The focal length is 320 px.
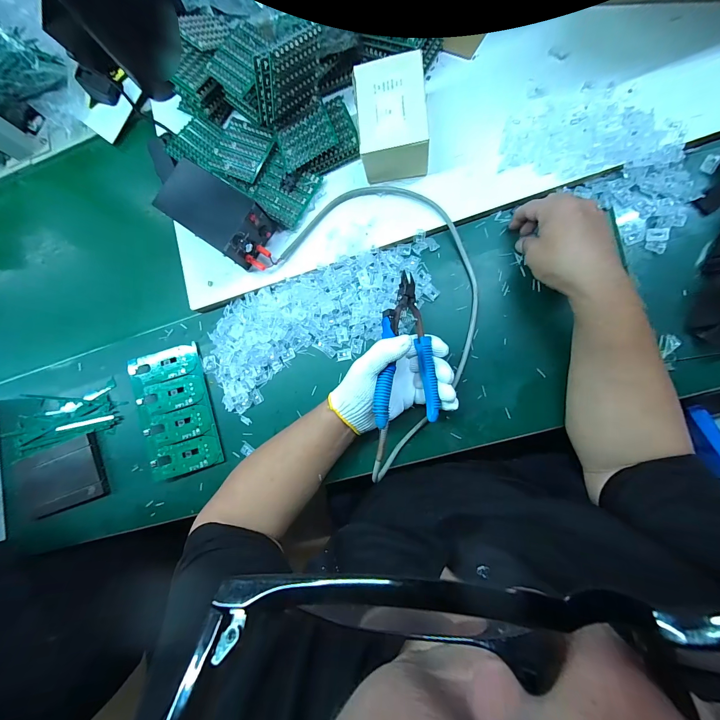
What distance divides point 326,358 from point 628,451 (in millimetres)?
368

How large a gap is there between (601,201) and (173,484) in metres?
0.70

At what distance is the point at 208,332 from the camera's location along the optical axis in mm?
488

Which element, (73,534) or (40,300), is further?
(40,300)

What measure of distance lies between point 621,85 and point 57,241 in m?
1.15

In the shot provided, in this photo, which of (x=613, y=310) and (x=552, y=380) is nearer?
(x=613, y=310)

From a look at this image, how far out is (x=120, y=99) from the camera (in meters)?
0.57

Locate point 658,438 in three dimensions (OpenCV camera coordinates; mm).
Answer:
(309, 81, 327)

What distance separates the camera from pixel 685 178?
0.39 meters

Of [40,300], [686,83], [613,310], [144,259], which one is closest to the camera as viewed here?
[613,310]

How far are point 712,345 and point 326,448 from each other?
0.47 metres

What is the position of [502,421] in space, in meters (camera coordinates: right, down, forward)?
(0.188, 0.080, 0.417)

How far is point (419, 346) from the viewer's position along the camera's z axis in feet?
1.29

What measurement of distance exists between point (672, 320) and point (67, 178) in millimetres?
1107

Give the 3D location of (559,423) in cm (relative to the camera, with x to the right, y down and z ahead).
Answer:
(25.4, 8.0, 40.2)

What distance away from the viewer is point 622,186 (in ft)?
1.32

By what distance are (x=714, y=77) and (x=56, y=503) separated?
3.477 ft

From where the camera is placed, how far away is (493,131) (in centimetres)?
43.3

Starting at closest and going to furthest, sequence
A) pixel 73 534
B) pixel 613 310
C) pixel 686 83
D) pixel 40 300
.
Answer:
pixel 613 310, pixel 686 83, pixel 73 534, pixel 40 300

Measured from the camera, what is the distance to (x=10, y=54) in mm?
524

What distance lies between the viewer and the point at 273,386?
0.47 m

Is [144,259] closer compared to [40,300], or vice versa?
[40,300]

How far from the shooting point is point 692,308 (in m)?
0.38
